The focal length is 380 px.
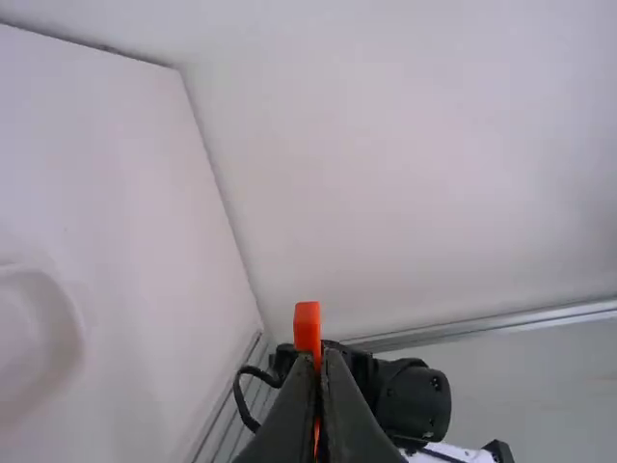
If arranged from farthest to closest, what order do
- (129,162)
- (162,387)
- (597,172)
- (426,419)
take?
(597,172), (129,162), (162,387), (426,419)

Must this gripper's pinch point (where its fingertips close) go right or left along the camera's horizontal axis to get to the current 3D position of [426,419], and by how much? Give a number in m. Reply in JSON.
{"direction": "right", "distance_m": 0.085}

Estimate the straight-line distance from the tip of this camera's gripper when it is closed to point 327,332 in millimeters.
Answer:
969

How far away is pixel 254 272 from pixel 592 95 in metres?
0.866

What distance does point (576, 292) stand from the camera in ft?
2.899

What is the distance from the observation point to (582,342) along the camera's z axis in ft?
2.954

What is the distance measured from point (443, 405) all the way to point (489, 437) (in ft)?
2.979

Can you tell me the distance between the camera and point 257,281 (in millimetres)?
1023

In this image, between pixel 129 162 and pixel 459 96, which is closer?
pixel 129 162

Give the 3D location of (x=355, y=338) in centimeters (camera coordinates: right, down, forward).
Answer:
(10.4, 27.7, 101.6)

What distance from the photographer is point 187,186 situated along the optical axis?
2.671 ft

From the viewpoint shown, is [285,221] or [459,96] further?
[285,221]

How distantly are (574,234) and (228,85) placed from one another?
0.870m

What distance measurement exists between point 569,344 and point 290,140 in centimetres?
83.7

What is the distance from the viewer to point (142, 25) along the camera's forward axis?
62.8 cm

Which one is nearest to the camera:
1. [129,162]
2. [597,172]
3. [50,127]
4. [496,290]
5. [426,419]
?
[426,419]

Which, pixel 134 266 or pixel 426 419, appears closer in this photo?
pixel 426 419

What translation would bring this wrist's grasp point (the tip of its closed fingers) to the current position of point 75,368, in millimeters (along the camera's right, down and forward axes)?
(-267, 113, 317)

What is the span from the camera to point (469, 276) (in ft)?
3.014

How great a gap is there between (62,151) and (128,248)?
167 millimetres

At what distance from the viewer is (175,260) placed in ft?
2.337

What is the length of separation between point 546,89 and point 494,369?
674 millimetres

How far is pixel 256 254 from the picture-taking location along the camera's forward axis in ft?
3.284

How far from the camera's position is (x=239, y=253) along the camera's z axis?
100.5cm

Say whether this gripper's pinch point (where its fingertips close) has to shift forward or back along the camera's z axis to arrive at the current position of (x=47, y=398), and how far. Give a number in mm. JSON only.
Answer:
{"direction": "forward", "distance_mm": 282}

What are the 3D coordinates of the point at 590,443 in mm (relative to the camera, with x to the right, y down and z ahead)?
(708, 538, 967)

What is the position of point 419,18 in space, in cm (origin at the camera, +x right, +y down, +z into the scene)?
(21.3, -44.8, 77.2)
